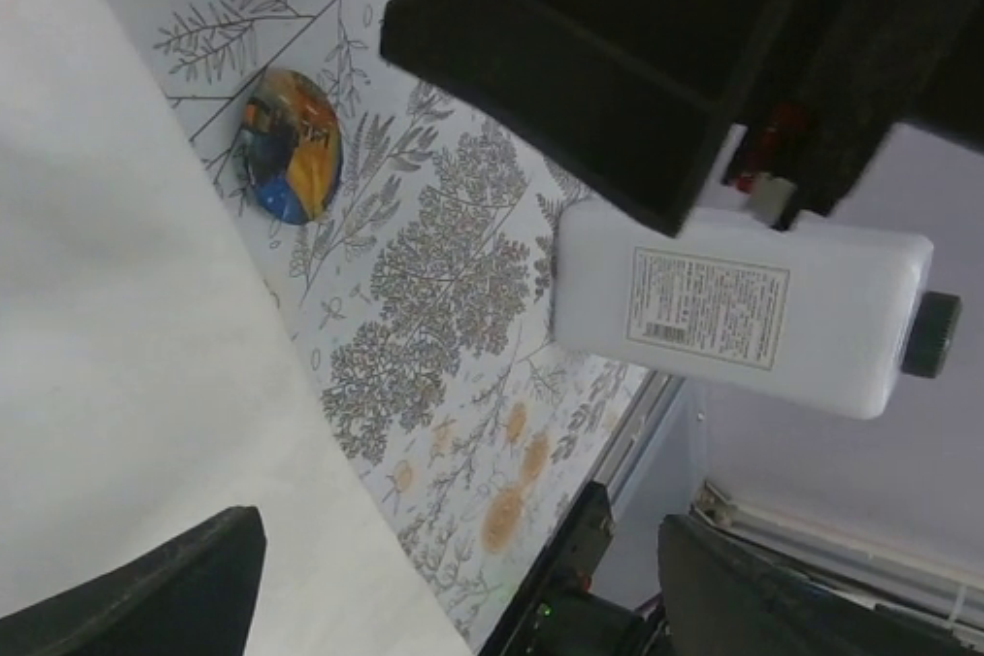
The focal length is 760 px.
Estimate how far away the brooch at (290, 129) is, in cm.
21.2
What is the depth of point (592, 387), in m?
0.47
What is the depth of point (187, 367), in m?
0.22
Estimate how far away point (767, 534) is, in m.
0.74
